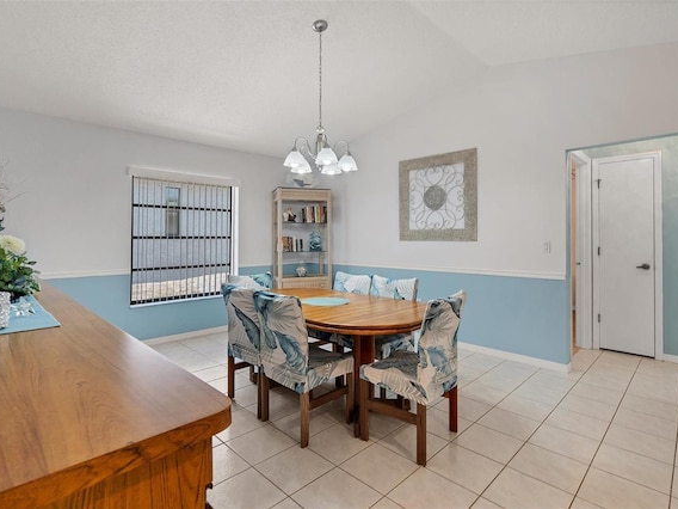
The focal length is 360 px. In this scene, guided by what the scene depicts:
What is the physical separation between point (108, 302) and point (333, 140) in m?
3.33

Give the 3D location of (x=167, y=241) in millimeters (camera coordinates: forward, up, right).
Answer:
(4363, 149, -2031)

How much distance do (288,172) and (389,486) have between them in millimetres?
4413

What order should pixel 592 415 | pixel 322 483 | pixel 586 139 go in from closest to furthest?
pixel 322 483 < pixel 592 415 < pixel 586 139

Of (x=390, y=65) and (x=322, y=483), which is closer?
(x=322, y=483)

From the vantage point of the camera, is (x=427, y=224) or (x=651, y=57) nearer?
(x=651, y=57)

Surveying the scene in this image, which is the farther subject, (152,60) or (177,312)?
(177,312)

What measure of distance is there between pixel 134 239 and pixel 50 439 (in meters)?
3.97

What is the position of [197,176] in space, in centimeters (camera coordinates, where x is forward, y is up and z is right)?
(450, 96, -173)

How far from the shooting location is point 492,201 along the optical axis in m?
3.75

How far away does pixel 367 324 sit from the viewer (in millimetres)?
2132

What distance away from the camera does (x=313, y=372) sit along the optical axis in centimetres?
218

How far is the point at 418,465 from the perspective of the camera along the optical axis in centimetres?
198

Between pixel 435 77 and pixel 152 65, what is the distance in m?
2.67

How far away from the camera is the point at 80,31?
2.57 metres

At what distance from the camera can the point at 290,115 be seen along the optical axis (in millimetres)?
4136

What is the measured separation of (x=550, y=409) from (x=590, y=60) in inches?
117

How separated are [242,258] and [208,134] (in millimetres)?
1622

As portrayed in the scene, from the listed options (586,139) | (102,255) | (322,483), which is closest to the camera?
(322,483)

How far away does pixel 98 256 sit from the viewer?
3858mm

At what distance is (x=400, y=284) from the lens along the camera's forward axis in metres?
3.11

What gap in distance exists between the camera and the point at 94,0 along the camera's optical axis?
7.69 ft

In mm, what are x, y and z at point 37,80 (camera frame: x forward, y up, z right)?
(3000, 1406, -2434)
